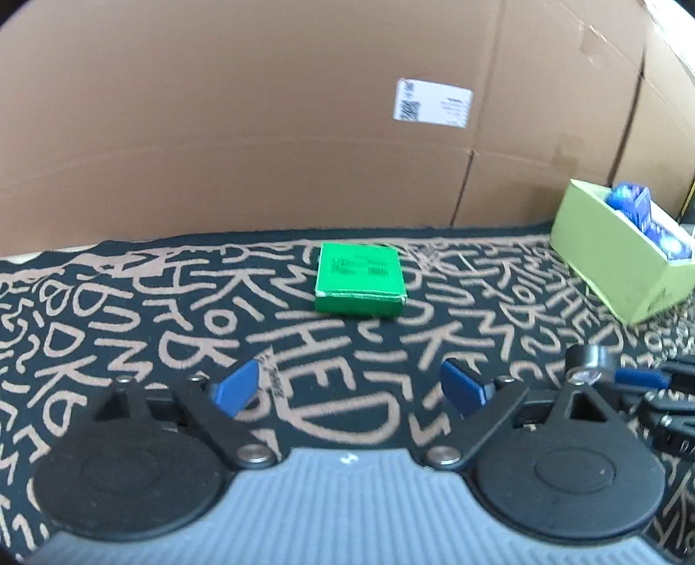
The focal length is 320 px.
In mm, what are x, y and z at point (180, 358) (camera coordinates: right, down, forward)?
(-102, 44, 176)

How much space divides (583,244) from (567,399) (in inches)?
12.98

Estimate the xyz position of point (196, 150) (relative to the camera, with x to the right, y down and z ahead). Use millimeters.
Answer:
(-130, -116, 238)

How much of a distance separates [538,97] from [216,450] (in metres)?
0.418

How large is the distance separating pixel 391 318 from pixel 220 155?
0.196 metres

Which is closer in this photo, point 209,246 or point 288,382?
point 288,382

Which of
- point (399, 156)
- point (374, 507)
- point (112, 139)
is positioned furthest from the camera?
point (399, 156)

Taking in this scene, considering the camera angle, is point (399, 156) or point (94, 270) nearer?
point (94, 270)

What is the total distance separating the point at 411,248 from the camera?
1.010ft

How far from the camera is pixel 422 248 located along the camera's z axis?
0.310 meters

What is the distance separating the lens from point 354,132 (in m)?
0.269

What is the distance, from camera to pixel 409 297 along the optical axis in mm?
249

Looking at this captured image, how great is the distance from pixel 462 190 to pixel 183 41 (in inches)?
12.55

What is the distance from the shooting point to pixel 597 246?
288mm

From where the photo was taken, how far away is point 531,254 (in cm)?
33.8

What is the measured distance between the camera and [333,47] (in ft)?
0.700

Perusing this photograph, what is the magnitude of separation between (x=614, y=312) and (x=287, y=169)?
374 mm

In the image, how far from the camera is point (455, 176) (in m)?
0.327

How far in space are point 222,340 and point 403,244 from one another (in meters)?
0.195

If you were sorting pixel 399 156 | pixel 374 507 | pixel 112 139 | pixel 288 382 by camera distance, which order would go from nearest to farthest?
pixel 374 507 → pixel 288 382 → pixel 112 139 → pixel 399 156

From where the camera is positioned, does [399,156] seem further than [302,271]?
Yes

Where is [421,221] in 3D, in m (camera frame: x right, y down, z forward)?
(0.083, -0.072, 0.355)

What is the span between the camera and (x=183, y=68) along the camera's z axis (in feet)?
0.623
